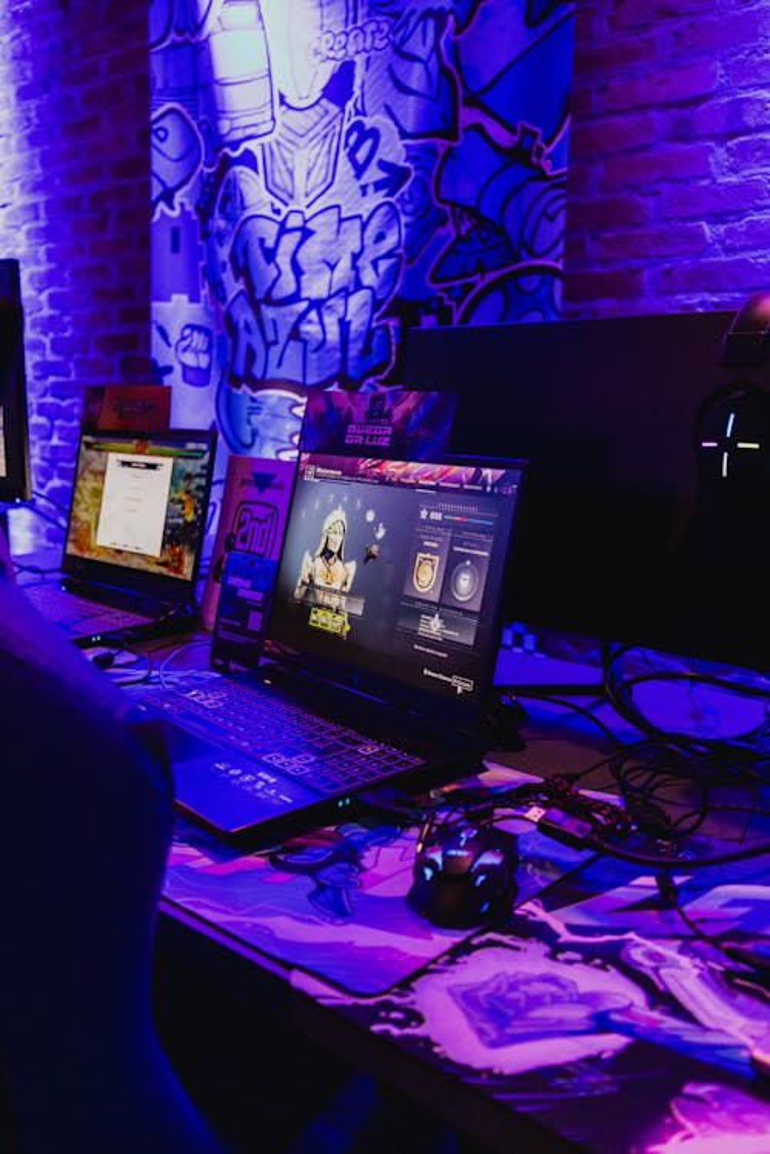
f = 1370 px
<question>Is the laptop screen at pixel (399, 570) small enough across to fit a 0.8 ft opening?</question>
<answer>No</answer>
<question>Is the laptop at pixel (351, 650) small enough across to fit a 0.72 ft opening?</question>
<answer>No</answer>
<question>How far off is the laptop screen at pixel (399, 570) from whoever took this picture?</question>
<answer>The laptop screen at pixel (399, 570) sits 4.8 ft from the camera.</answer>
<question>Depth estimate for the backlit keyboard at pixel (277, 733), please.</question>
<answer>The backlit keyboard at pixel (277, 733) is at a depth of 4.6 ft.</answer>
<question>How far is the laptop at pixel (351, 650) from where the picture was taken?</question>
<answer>The depth of the laptop at pixel (351, 650) is 4.9 ft.</answer>
